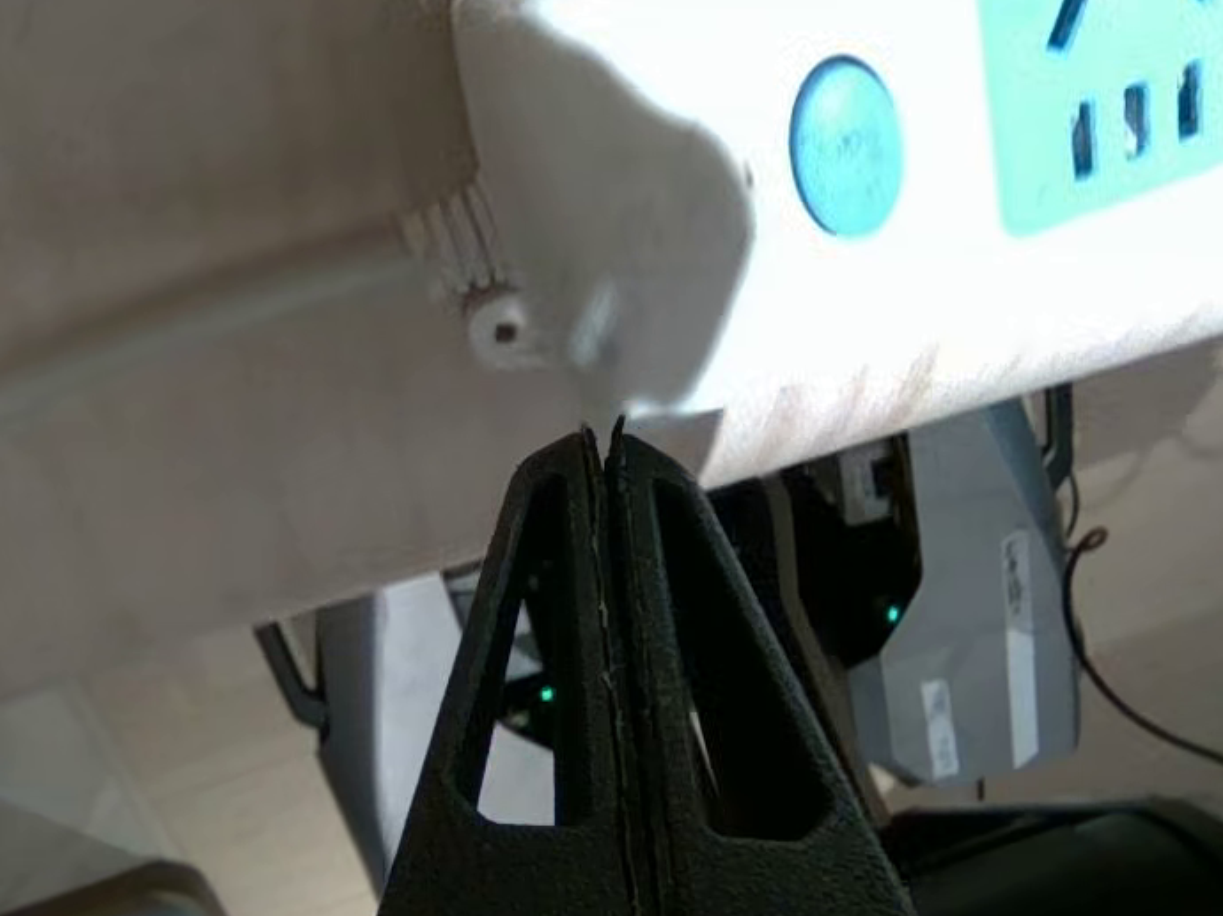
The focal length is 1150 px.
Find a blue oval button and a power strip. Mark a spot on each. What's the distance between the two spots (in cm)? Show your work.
Blue oval button: pixel (846, 160), depth ≈ 12.8 cm
Power strip: pixel (965, 124), depth ≈ 12.8 cm
Offset in the image plane ≈ 1.4 cm
Depth offset = 12.8 - 12.8 = 0.0 cm
Straight-line distance = √(offset in the image plane² + depth offset²) = √(1.4² + 0.0²) = 1.4 cm
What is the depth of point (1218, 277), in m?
0.14
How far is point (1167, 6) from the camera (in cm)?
12.6
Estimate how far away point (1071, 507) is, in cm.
106.5
